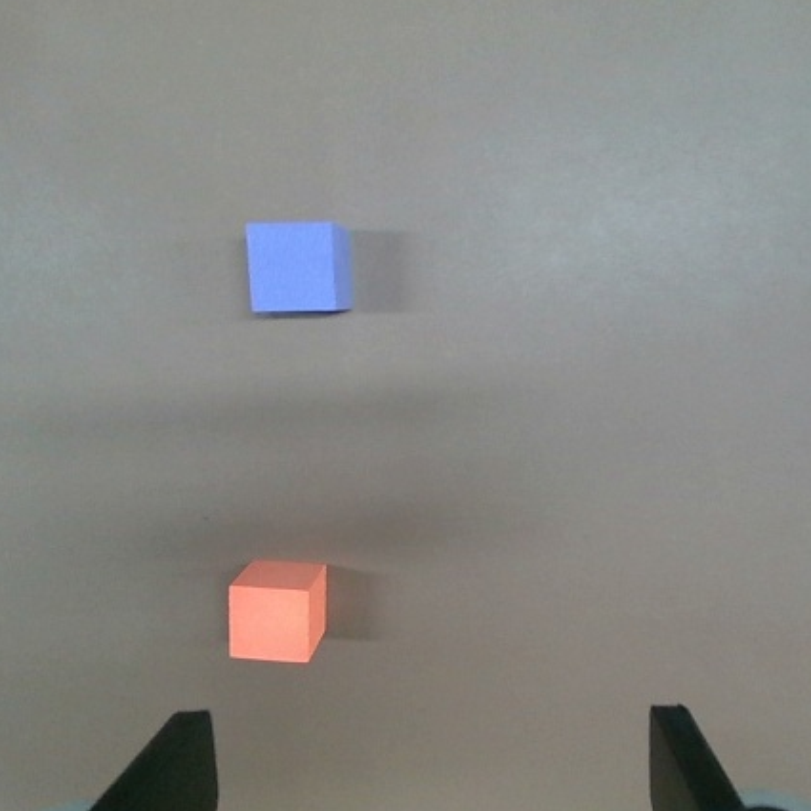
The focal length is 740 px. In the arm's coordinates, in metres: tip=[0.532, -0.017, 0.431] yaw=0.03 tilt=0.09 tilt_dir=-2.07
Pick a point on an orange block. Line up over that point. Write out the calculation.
Orange block: pixel (275, 600)
Going straight down, the gripper lands at: (488, 419)
Error right in the image ≈ -0.163 m
Error up in the image ≈ -0.129 m
Image right, in the arm's axes = (cos(yaw), sin(yaw)) = (cos(0.03), sin(0.03)) = (1.000, 0.030)
Image up, in the arm's axes = (-sin(yaw), cos(yaw)) = (-0.030, 1.000)
Move = error right * image right + error up * image up = -0.163 * (1.000, 0.030) + (-0.129) * (-0.030, 1.000) = (-0.159, -0.134) m
New position = tip + move = (0.532, -0.017) + (-0.159, -0.134) = (0.373, -0.151) m
Length of the move = sqrt((-0.159)^2 + (-0.134)^2) = 0.208 m
Lined up to begin with (within 0.02 m)? 0.208 >= 0.02, so no
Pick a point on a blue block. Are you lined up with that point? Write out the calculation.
Blue block: pixel (296, 258)
Going straight down, the gripper lands at: (488, 419)
Error right in the image ≈ -0.128 m
Error up in the image ≈ 0.124 m
Image right, in the arm's axes = (cos(yaw), sin(yaw)) = (cos(0.03), sin(0.03)) = (1.000, 0.030)
Image up, in the arm's axes = (-sin(yaw), cos(yaw)) = (-0.030, 1.000)
Move = error right * image right + error up * image up = -0.128 * (1.000, 0.030) + 0.124 * (-0.030, 1.000) = (-0.132, 0.120) m
New position = tip + move = (0.532, -0.017) + (-0.132, 0.120) = (0.400, 0.103) m
Length of the move = sqrt((-0.132)^2 + 0.120^2) = 0.178 m
Lined up (within 0.02 m)? 0.178 >= 0.02, so no
